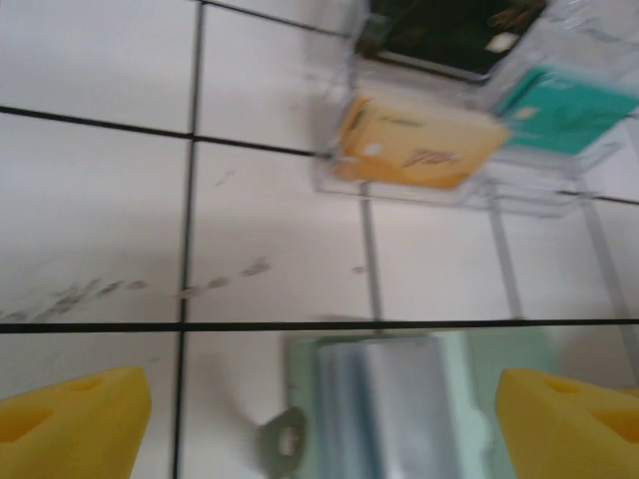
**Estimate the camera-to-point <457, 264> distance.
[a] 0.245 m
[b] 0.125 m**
a

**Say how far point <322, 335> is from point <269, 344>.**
0.028 m

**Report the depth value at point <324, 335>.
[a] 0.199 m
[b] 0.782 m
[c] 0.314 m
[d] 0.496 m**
a

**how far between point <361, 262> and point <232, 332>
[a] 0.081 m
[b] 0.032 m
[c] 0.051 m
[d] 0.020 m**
a

